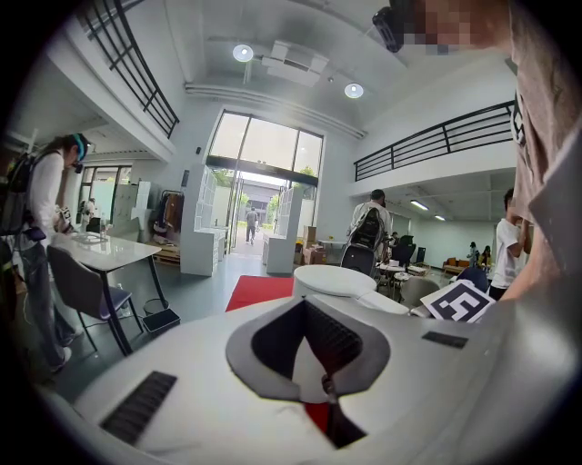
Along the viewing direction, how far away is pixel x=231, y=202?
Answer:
~3.21 m
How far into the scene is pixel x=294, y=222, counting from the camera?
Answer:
~2.57 m
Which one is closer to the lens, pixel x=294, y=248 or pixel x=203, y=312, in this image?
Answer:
Pixel x=203, y=312
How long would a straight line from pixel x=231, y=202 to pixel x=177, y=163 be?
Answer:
~1.61 m
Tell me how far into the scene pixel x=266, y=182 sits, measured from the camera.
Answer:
~3.53 m
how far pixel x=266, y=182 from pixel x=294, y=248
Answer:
~2.04 m
